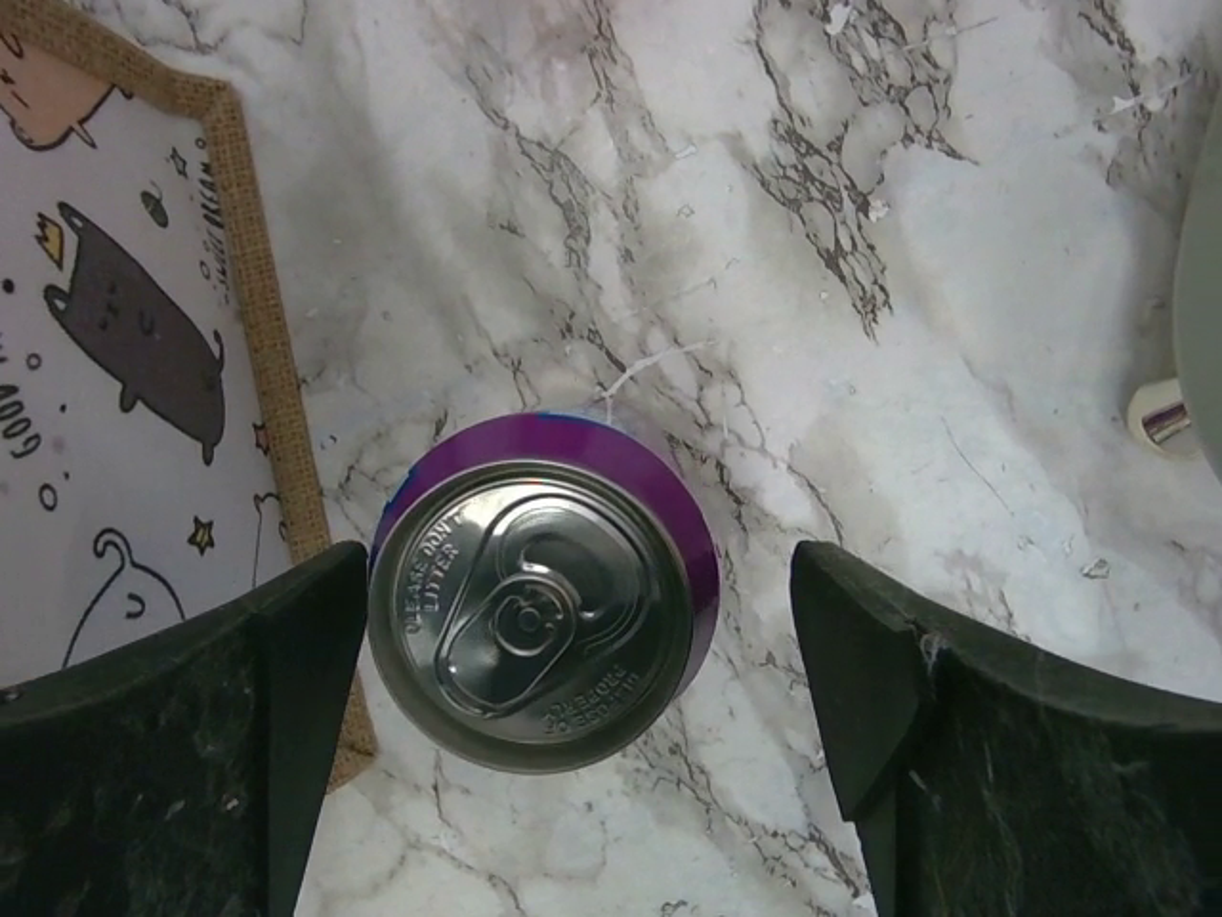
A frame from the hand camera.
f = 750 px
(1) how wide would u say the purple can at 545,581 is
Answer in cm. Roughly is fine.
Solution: About 6 centimetres.
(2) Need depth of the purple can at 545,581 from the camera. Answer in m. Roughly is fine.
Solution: Close to 0.12 metres.
